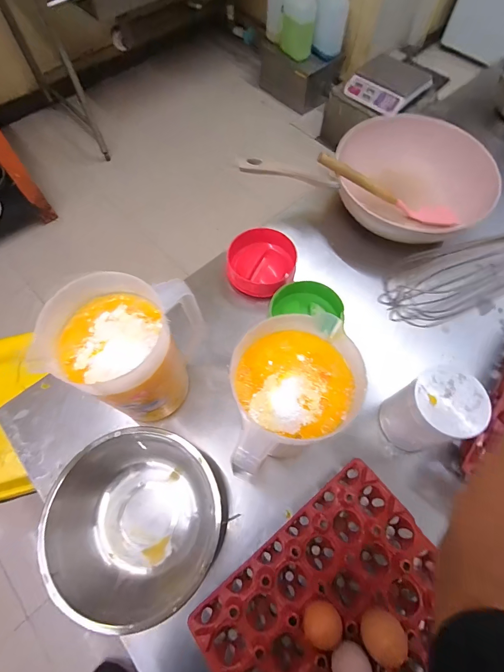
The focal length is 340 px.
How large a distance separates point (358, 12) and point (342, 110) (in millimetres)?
548

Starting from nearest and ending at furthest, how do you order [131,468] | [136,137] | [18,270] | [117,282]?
[117,282] < [131,468] < [18,270] < [136,137]

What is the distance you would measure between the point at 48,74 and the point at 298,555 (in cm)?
269.8

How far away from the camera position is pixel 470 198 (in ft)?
2.230

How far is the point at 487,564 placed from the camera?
0.797 ft

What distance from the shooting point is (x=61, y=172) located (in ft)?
6.396

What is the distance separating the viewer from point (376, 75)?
6.147 ft

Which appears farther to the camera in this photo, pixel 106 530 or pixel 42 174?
pixel 42 174

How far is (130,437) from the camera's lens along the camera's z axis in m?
0.467

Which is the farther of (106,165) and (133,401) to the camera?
(106,165)

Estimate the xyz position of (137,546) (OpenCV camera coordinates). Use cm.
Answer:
(-15.6, 28.5, 46.1)

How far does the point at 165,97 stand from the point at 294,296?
2273mm

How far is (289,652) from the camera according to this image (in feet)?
1.352

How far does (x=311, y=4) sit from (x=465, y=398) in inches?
94.38

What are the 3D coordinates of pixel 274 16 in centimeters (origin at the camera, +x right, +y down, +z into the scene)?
(13.3, -190.2, 201.5)

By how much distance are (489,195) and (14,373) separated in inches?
43.57

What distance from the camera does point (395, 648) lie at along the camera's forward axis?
1.180 feet

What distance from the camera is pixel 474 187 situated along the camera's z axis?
67.0cm

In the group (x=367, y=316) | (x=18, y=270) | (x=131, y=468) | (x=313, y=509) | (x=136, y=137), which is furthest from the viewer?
(x=136, y=137)

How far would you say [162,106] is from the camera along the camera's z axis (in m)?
2.145

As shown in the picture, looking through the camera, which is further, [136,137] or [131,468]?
[136,137]

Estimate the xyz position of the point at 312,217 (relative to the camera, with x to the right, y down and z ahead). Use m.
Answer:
(0.128, -0.252, 0.726)

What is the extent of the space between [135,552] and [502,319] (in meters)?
0.702
